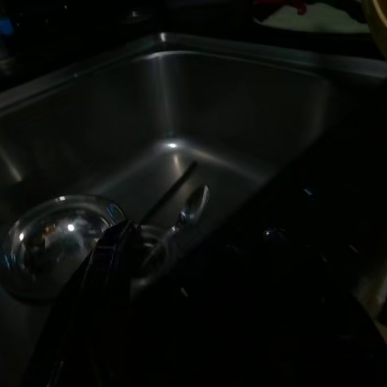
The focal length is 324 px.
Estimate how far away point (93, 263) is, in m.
0.09
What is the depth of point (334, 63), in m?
0.40
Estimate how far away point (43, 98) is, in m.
0.46
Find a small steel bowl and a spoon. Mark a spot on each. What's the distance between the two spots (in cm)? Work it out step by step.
Small steel bowl: pixel (55, 247), depth ≈ 43.8 cm
Spoon: pixel (189, 205), depth ≈ 47.5 cm
Gap in the image plane ≈ 19.1 cm
Depth gap = 47.5 − 43.8 = 3.7 cm
Total distance = √(gap in the image plane² + depth gap²) = √(19.1² + 3.7²) = 19.5 cm
